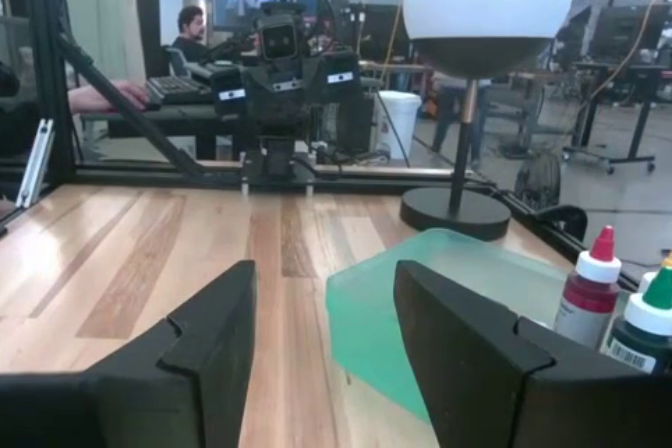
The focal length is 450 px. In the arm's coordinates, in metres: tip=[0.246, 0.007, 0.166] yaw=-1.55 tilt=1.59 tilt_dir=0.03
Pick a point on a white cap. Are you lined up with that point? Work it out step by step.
White cap: pixel (658, 321)
Where the gripper would land if lowered vertically: below the image
Offset right in the image ≈ 0.227 m
Offset up in the image ≈ 0.138 m
Image right, in the arm's axes = (cos(yaw), sin(yaw)) = (cos(-1.55), sin(-1.55)) = (0.021, -1.000)
Image up, in the arm's axes = (-sin(yaw), cos(yaw)) = (1.000, 0.021)
Move = offset right × image right + offset up × image up = 0.227 × (0.021, -1.000) + 0.138 × (1.000, 0.021) = (0.143, -0.224) m
Target = tip + move = (0.246, 0.007) + (0.143, -0.224) = (0.389, -0.217) m
Length of the move = √(0.143² + (-0.224)²) = 0.266 m
Lined up (within 0.02 m)? 0.266 ≥ 0.02, so no
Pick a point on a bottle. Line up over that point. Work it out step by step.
Bottle: pixel (590, 296)
Where the gripper would land if lowered vertically: below the image
Offset right in the image ≈ 0.232 m
Offset up in the image ≈ 0.200 m
Image right, in the arm's axes = (cos(yaw), sin(yaw)) = (cos(-1.55), sin(-1.55)) = (0.021, -1.000)
Image up, in the arm's axes = (-sin(yaw), cos(yaw)) = (1.000, 0.021)
Move = offset right × image right + offset up × image up = 0.232 × (0.021, -1.000) + 0.200 × (1.000, 0.021) = (0.205, -0.228) m
Target = tip + move = (0.246, 0.007) + (0.205, -0.228) = (0.451, -0.221) m
Length of the move = √(0.205² + (-0.228)²) = 0.307 m
Lined up already (within 0.02 m)? 0.307 ≥ 0.02, so no
